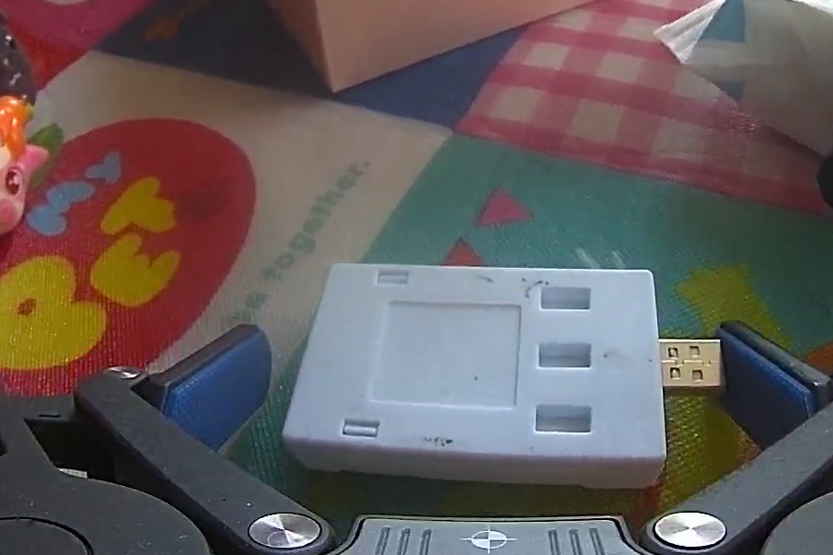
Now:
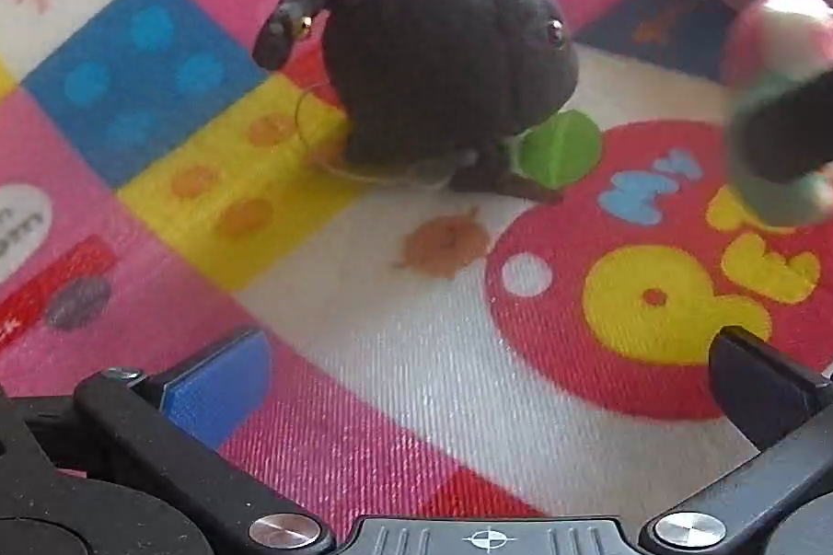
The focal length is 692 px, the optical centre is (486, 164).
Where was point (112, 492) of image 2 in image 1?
on the gripper
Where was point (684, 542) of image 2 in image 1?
on the gripper
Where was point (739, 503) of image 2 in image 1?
on the gripper
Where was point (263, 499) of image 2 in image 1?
on the gripper
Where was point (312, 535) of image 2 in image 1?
on the gripper
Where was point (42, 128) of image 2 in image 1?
out of view
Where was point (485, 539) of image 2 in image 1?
on the gripper
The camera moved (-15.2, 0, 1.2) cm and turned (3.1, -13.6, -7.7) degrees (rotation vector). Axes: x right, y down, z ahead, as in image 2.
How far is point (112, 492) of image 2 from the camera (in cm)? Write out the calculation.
In image 1: it moves with the camera, so can't triangulate
Estimated depth ~ 6.1 cm
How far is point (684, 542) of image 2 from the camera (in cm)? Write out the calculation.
In image 1: it moves with the camera, so can't triangulate
Estimated depth ~ 6.0 cm
